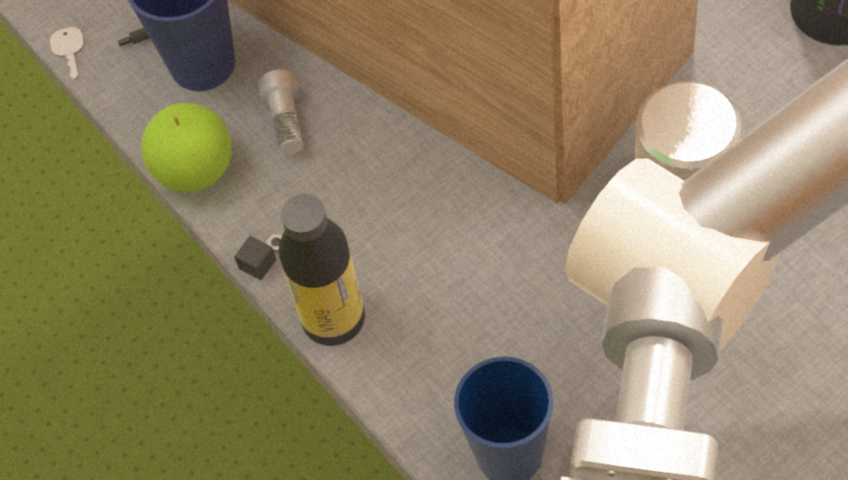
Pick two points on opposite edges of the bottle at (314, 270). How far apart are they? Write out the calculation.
Physical size ≈ 4.7 cm
Edges: (287, 279), (351, 259)
Size in the image = √((351 - 287)² + (279 - 259)²) = 67 px
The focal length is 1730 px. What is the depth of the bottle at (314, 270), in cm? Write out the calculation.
Depth = focal length · physical size / size in the image = 1730 · 4.7 / 67 = 121.4 cm
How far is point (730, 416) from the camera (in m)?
1.23
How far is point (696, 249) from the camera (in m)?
1.07
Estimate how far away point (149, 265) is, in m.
2.42
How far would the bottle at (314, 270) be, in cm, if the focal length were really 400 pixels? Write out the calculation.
Depth = focal length · physical size / size in the image = 400 · 4.7 / 67 = 28.1 cm
